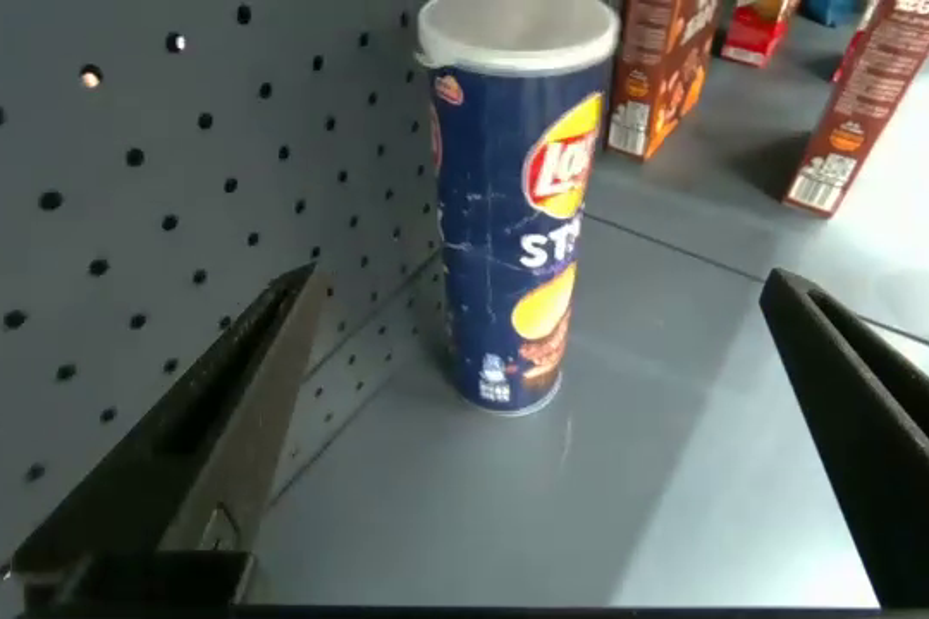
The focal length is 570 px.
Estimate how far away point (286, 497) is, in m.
0.275
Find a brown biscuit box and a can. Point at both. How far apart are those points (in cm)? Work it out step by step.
Brown biscuit box: at (883, 62), depth ≈ 35.6 cm
Can: at (516, 54), depth ≈ 17.9 cm
Gap across the image ≈ 25.6 cm
Depth gap = 35.6 - 17.9 = 17.7 cm
Distance = sqrt(gap across the image^2 + depth gap^2) = sqrt(25.6^2 + 17.7^2) = 31.1 cm
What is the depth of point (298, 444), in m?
0.282
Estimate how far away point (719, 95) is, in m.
0.580
